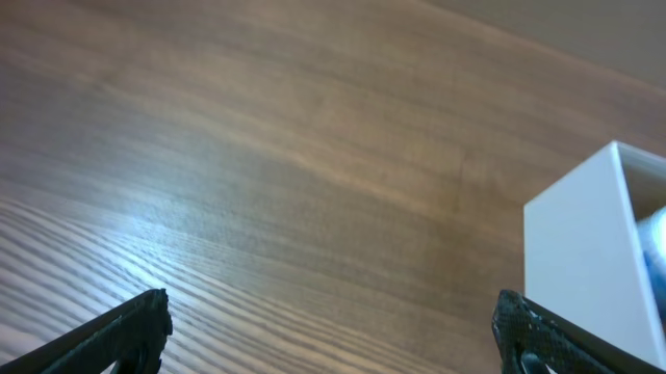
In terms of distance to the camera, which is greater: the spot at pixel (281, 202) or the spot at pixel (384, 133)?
The spot at pixel (384, 133).
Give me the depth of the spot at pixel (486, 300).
11 inches.
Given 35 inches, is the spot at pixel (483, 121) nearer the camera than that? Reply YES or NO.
YES.
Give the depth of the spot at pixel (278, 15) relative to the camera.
17 inches.
